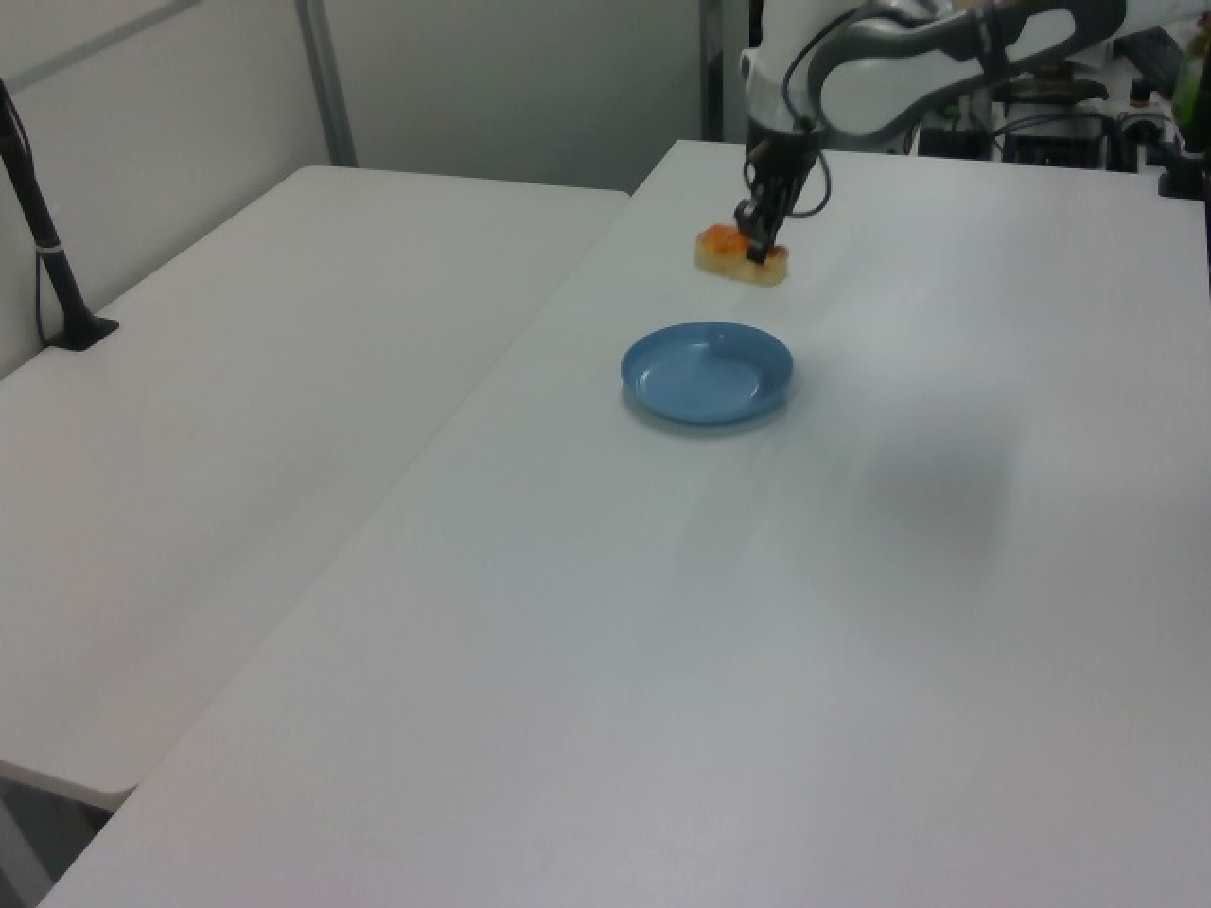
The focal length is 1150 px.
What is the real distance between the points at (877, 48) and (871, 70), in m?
0.02
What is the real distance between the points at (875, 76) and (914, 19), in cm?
8.1
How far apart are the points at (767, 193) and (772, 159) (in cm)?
3.9
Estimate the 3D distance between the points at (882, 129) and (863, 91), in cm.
3.9
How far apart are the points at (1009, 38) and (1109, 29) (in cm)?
7.3
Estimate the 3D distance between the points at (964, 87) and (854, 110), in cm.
9.0
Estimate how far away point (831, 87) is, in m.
0.98
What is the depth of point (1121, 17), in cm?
88.4
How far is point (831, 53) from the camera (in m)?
0.98
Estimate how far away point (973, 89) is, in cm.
94.6
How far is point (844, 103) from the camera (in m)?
0.98
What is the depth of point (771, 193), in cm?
119.0
